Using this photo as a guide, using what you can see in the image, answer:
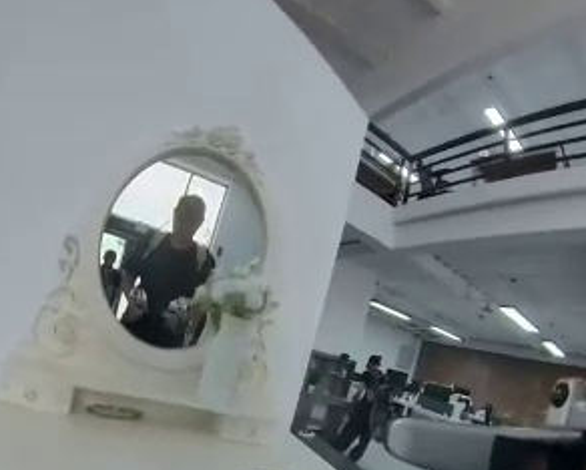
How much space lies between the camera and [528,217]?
1.982 meters

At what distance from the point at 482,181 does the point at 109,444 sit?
135.75 inches

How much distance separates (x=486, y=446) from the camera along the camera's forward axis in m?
0.100

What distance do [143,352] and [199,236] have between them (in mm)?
357

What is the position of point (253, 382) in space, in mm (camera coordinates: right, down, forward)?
(-113, 431, 811)

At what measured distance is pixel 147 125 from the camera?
795 millimetres

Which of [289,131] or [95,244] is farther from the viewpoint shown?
[289,131]

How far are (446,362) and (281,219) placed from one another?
574.2 centimetres

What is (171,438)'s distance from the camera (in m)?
0.596

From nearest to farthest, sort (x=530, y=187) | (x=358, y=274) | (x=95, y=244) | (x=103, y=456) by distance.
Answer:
(x=103, y=456) < (x=95, y=244) < (x=530, y=187) < (x=358, y=274)

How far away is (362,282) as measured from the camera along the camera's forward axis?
4.441 metres

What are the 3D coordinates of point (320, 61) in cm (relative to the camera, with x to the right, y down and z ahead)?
(11.1, -68.7, 120.1)

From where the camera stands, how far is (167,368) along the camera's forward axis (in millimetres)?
700

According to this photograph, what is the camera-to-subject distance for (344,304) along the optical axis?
4.214 m

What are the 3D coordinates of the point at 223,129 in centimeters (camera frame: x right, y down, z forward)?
(-19.6, -31.6, 90.6)

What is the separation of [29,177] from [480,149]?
357.2 centimetres

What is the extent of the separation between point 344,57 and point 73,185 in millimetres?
4922

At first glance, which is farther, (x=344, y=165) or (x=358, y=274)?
(x=358, y=274)

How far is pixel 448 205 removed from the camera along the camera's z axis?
2.667m

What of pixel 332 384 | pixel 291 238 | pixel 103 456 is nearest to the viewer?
pixel 103 456

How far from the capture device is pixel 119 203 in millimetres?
729

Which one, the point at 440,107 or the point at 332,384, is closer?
the point at 332,384

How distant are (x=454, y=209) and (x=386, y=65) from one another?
3125mm
